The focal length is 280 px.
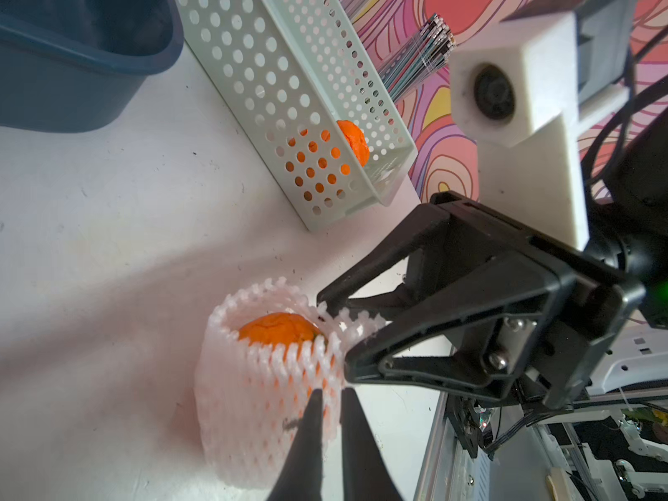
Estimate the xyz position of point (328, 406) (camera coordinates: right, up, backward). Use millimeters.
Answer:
(-2, -57, -110)

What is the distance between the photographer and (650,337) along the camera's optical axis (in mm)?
315

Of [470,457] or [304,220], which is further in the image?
[470,457]

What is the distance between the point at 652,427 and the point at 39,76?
59.16 inches

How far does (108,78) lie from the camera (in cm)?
11.4

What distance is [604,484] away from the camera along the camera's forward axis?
96.3 centimetres

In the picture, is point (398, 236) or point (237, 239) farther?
point (237, 239)

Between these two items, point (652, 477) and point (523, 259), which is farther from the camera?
point (652, 477)

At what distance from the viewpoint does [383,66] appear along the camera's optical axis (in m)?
0.566

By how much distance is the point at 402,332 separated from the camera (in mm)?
107

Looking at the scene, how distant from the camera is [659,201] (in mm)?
132

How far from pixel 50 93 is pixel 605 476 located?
1.555m

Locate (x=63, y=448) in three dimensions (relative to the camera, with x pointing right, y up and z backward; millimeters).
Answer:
(-102, -70, -106)

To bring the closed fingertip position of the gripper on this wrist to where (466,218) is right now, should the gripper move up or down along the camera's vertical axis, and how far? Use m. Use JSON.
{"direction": "up", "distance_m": 0.064}

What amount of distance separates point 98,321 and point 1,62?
0.096 metres

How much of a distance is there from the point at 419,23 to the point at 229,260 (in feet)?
2.343

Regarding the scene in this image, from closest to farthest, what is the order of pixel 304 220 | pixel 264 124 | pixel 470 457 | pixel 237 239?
pixel 237 239
pixel 264 124
pixel 304 220
pixel 470 457

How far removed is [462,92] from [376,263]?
7.8 cm

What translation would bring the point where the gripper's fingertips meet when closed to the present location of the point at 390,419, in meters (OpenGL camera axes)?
(0.054, -0.102, -0.175)

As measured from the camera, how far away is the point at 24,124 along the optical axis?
0.123 metres

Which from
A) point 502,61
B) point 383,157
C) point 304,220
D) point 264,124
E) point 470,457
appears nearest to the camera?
point 502,61

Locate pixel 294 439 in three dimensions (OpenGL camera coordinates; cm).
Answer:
(-1.0, -4.5, -7.2)

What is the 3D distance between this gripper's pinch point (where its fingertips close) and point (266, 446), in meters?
0.040

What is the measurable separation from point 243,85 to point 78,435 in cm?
23.3

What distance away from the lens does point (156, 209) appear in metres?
0.165

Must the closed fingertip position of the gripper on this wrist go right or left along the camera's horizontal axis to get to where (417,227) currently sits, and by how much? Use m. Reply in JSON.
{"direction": "right", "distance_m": 0.043}

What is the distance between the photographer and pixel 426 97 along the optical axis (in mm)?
657
